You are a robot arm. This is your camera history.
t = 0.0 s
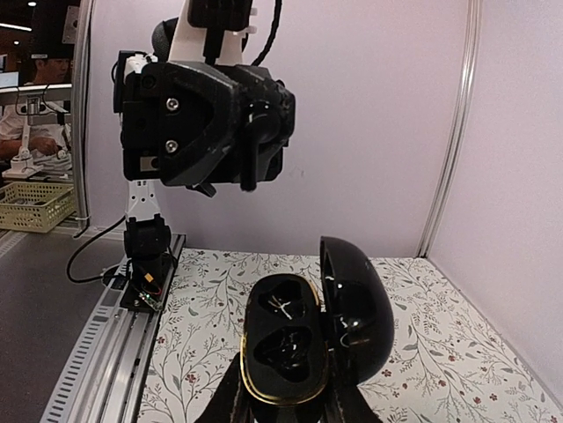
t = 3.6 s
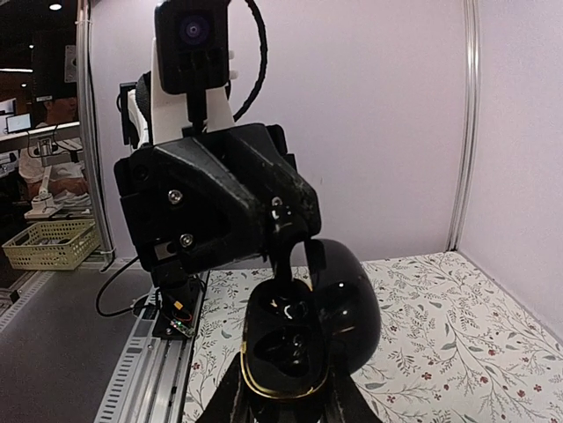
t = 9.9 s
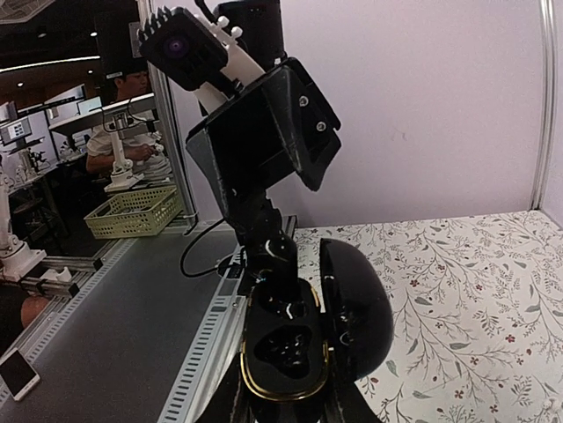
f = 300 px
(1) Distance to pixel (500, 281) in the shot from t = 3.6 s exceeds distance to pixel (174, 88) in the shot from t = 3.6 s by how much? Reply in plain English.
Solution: From the camera, pixel (500, 281) in the shot from t = 3.6 s is more distant than pixel (174, 88) in the shot from t = 3.6 s by 49.5 cm.
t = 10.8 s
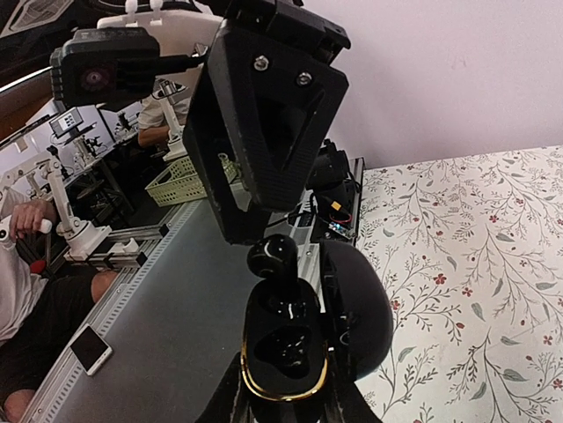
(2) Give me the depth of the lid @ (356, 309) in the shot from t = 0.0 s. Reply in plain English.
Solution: Along the camera's viewing axis, the lid @ (356, 309) in the shot from t = 0.0 s is 7.4 cm out.
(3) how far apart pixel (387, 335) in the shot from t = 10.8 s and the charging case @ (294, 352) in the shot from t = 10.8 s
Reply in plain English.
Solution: Going straight from pixel (387, 335) in the shot from t = 10.8 s to the charging case @ (294, 352) in the shot from t = 10.8 s covers 3.1 cm.
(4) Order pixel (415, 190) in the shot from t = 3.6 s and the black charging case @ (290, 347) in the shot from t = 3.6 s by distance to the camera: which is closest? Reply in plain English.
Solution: Of pixel (415, 190) in the shot from t = 3.6 s and the black charging case @ (290, 347) in the shot from t = 3.6 s, the camera is closer to the black charging case @ (290, 347) in the shot from t = 3.6 s.
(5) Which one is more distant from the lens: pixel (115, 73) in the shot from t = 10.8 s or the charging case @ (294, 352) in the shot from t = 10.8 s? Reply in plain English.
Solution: Of pixel (115, 73) in the shot from t = 10.8 s and the charging case @ (294, 352) in the shot from t = 10.8 s, the more remote from the camera is pixel (115, 73) in the shot from t = 10.8 s.
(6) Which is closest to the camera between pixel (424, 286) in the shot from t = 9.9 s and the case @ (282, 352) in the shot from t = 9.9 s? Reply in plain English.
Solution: The nearer to the camera, of pixel (424, 286) in the shot from t = 9.9 s and the case @ (282, 352) in the shot from t = 9.9 s, is the case @ (282, 352) in the shot from t = 9.9 s.
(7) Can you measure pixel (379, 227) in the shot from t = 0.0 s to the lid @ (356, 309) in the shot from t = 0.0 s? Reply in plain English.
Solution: The direct distance between pixel (379, 227) in the shot from t = 0.0 s and the lid @ (356, 309) in the shot from t = 0.0 s works out to 83.0 cm.
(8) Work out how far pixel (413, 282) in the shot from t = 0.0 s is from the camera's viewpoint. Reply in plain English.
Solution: The estimated depth of pixel (413, 282) in the shot from t = 0.0 s from the camera is 71.2 cm.
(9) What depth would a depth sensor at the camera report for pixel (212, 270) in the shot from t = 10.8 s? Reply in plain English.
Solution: The photo places pixel (212, 270) in the shot from t = 10.8 s at a depth of 57.7 cm.
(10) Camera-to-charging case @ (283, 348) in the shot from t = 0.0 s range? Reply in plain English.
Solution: Measured from the camera, the charging case @ (283, 348) in the shot from t = 0.0 s is 7.5 cm away.
